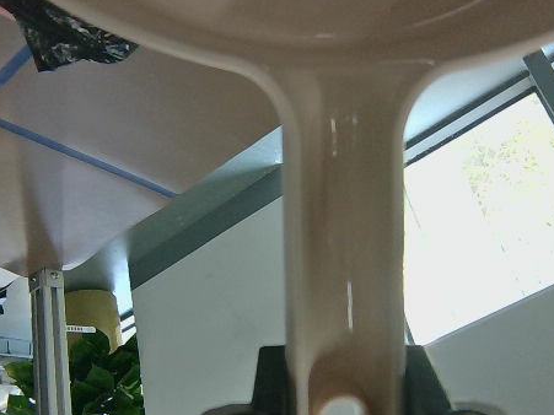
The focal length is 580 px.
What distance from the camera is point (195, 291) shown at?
2.172 m

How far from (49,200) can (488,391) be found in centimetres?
125.7

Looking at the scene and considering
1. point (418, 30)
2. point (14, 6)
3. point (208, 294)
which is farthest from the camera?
point (208, 294)

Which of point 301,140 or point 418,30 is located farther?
point 418,30

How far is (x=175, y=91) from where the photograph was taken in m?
0.535

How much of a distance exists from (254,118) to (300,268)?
0.456 m

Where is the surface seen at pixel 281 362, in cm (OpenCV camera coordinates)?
(0.1, 3.8, 14.0)

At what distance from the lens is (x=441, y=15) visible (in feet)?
0.640

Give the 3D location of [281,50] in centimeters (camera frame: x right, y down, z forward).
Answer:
(0.1, -4.2, 15.5)

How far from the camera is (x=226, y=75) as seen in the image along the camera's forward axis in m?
0.532

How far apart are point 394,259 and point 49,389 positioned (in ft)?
2.158

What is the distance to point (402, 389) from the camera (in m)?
0.141

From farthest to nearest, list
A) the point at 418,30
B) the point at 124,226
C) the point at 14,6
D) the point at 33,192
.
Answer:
the point at 124,226
the point at 33,192
the point at 14,6
the point at 418,30

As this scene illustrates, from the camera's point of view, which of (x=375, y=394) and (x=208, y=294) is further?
(x=208, y=294)

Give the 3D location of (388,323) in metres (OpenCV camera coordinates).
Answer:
(0.029, 0.030, 0.145)

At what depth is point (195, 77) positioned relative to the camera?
52.6 cm

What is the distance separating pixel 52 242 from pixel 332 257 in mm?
645

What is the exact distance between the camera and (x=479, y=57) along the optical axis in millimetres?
152

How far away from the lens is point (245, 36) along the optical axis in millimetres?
194

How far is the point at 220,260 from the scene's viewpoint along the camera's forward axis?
2145 millimetres

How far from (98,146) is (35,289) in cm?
28.1

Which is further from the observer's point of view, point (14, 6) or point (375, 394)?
point (14, 6)

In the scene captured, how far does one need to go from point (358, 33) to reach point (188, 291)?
6.778 feet
